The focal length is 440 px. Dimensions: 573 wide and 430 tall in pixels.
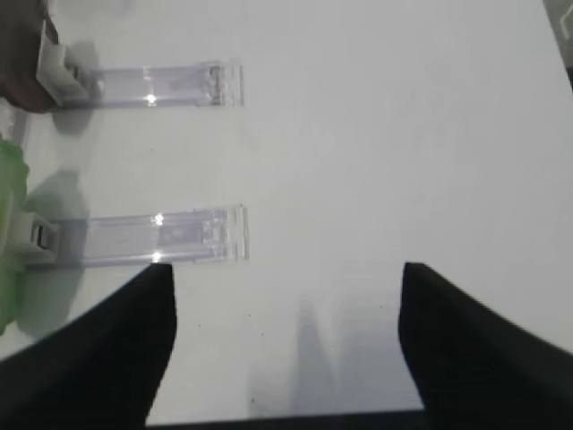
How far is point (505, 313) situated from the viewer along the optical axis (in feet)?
0.958

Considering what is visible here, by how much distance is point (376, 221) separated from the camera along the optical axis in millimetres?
315

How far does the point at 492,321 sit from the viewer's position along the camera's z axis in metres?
0.087

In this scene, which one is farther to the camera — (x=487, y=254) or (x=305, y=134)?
(x=305, y=134)

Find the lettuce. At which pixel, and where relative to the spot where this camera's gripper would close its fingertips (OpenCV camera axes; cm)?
[8, 184], offset (-17.0, -3.6, 14.6)

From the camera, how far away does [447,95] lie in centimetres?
35.5

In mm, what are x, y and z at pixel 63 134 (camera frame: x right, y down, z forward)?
(-172, -51, 336)

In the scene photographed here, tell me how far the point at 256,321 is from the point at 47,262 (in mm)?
144

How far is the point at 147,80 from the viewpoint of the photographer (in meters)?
0.355

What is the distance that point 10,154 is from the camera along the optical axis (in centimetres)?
27.4

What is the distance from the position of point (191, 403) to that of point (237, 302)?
66 millimetres

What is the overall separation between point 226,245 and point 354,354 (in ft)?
0.367

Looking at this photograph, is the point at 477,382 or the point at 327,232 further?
the point at 327,232

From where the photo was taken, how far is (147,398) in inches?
3.99

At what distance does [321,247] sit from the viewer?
30.7 centimetres

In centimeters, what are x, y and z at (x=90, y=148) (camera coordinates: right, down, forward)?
(-15.0, -4.0, 33.2)

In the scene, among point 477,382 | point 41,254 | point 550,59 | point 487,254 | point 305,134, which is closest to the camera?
point 477,382

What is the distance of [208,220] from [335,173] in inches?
3.96
